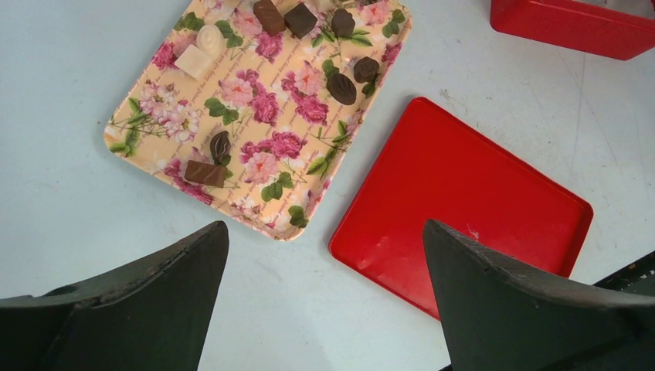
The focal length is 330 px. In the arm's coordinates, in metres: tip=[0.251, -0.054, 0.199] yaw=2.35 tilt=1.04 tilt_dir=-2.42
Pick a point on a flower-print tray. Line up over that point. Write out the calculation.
Flower-print tray: at (260, 98)
Spot straight below the gripper: (305, 233)
Offset right in the picture ~ -0.050 m
Offset up in the picture ~ 0.139 m
Picture right, in the arm's axes = (cos(yaw), sin(yaw)) = (cos(2.35), sin(2.35)) = (-0.703, 0.711)
Picture up, in the arm's axes = (-sin(yaw), cos(yaw)) = (-0.711, -0.703)
Move = offset right * picture right + offset up * picture up = -0.050 * (-0.703, 0.711) + 0.139 * (-0.711, -0.703) = (-0.064, -0.133) m
New position = tip + move = (0.251, -0.054) + (-0.064, -0.133) = (0.187, -0.187) m
Distance to move = sqrt((-0.064)**2 + (-0.133)**2) = 0.148 m
Lined up before the move (within 0.02 m)? 0.148 >= 0.02, so no
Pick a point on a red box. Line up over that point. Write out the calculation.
Red box: at (574, 25)
Spot straight below the gripper: (305, 233)
Offset right in the picture ~ 0.300 m
Offset up in the picture ~ 0.234 m
Picture right, in the arm's axes = (cos(yaw), sin(yaw)) = (cos(2.35), sin(2.35)) = (-0.703, 0.711)
Picture up, in the arm's axes = (-sin(yaw), cos(yaw)) = (-0.711, -0.703)
Move = offset right * picture right + offset up * picture up = 0.300 * (-0.703, 0.711) + 0.234 * (-0.711, -0.703) = (-0.377, 0.049) m
New position = tip + move = (0.251, -0.054) + (-0.377, 0.049) = (-0.126, -0.005) m
Distance to move = sqrt((-0.377)**2 + 0.049**2) = 0.380 m
Lined up before the move (within 0.02 m)? 0.380 >= 0.02, so no
